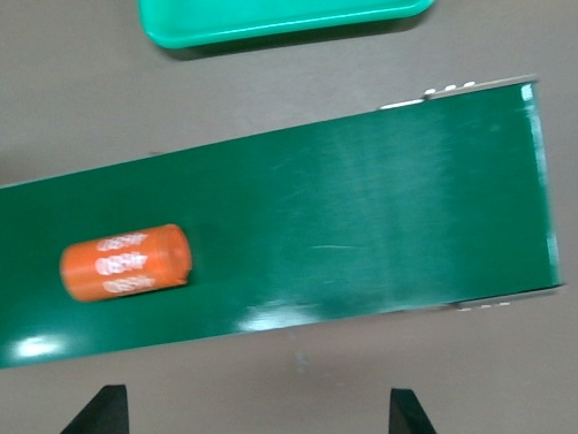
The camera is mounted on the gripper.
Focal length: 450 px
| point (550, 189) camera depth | 38.5 cm |
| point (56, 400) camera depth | 43.9 cm |
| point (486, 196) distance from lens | 32.3 cm |
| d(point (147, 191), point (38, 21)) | 22.0 cm |
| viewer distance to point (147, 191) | 34.8 cm |
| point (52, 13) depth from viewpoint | 42.2 cm |
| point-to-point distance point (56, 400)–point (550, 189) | 50.9 cm |
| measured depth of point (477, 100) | 32.0 cm |
